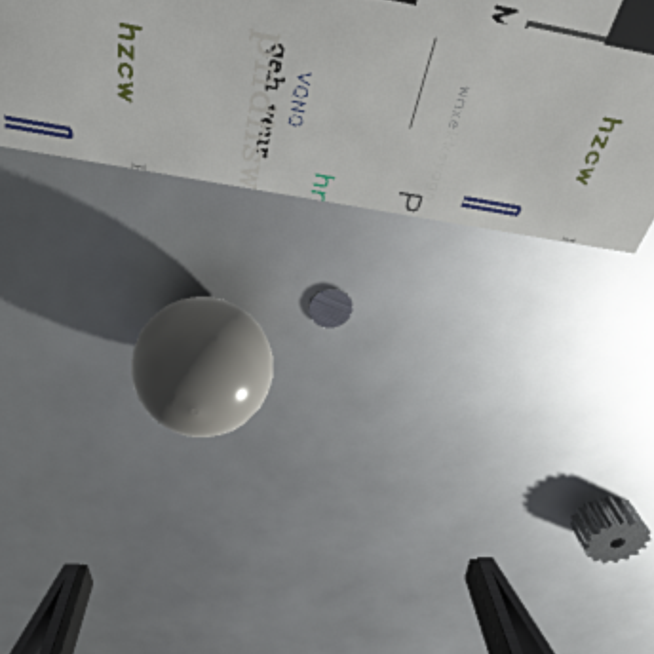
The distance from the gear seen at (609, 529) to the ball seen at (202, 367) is 0.244 m.
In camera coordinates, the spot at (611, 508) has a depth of 0.322 m.
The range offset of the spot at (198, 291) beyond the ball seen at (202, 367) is 0.042 m.
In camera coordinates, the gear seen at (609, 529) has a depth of 0.314 m.
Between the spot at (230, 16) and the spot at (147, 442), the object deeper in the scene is the spot at (147, 442).
